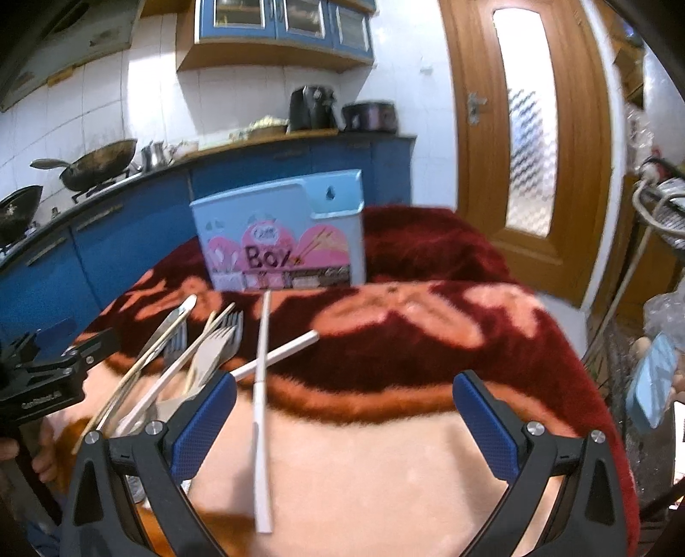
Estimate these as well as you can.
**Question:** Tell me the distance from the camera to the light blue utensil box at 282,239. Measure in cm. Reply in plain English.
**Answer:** I'd estimate 25.0 cm.

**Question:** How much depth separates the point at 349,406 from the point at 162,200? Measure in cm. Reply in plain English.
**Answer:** Approximately 41.7 cm.

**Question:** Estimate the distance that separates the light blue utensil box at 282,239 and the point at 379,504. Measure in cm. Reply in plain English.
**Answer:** About 23.2 cm apart.

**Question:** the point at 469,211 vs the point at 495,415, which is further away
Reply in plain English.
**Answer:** The point at 469,211 is the farther one.

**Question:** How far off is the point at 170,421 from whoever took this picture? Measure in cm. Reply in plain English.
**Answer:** Around 6.6 cm.

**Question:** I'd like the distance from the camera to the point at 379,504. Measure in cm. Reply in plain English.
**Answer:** Maybe 9.4 cm.

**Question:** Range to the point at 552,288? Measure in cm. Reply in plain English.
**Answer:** Depth: 111.9 cm.

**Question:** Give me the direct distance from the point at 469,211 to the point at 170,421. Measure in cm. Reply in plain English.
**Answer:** They're about 155.0 cm apart.

